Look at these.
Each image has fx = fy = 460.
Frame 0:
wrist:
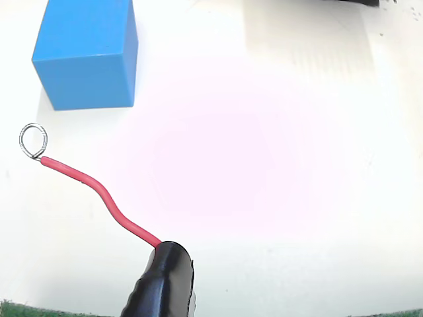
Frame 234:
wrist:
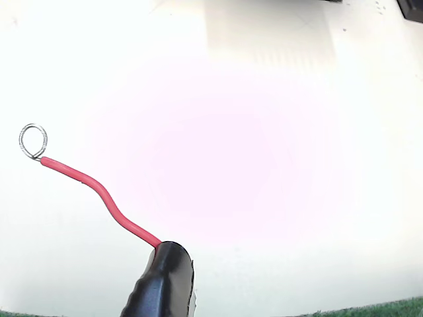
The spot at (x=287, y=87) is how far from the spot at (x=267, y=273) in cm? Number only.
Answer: 11.9
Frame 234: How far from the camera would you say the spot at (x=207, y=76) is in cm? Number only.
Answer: 27.6
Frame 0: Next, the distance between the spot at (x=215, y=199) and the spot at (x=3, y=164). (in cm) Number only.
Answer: 12.8
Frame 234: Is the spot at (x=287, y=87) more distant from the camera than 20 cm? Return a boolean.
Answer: True
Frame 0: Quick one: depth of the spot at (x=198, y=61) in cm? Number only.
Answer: 28.1
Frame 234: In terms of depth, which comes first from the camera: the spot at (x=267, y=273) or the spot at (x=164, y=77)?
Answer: spot at (x=267, y=273)
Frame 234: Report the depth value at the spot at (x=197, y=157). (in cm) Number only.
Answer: 25.1
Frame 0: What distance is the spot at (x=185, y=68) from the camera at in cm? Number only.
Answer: 27.8
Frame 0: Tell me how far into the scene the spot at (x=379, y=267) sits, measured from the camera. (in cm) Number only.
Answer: 23.3
